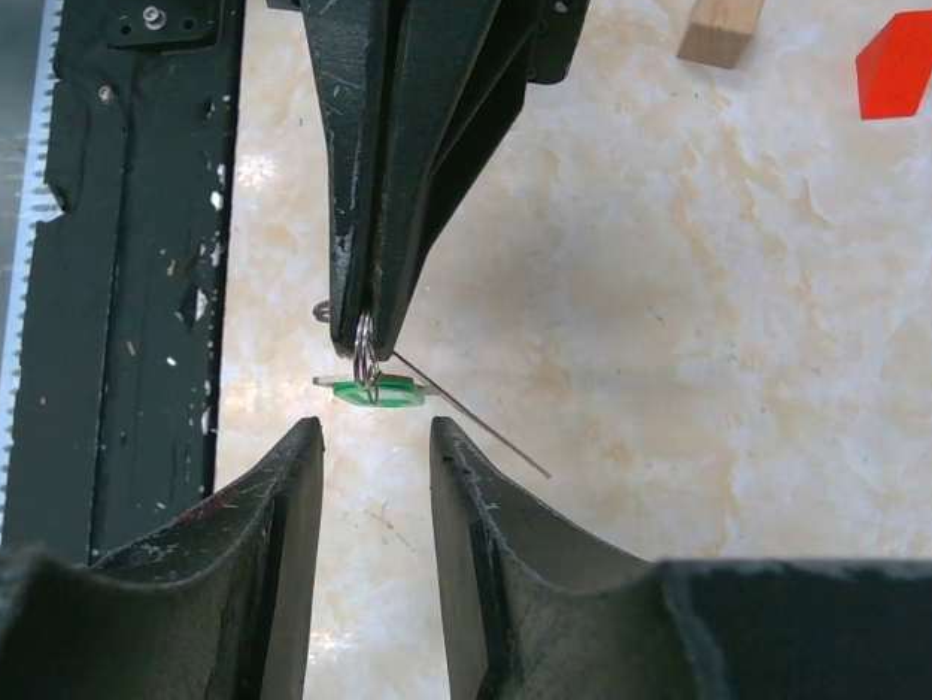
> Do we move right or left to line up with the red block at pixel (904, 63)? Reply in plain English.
The lateral correction needed for the red block at pixel (904, 63) is to the right.
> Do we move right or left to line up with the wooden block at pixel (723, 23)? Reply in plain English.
The lateral correction needed for the wooden block at pixel (723, 23) is to the right.
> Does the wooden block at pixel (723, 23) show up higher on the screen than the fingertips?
Yes.
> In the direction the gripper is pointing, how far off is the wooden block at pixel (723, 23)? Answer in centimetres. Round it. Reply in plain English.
To be level with the wooden block at pixel (723, 23), the gripper must still advance 24 cm.
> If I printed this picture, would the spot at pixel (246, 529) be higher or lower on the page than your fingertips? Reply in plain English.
In the picture, the spot at pixel (246, 529) appears lower than the fingertips.
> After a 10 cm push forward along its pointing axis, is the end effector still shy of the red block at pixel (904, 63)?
yes
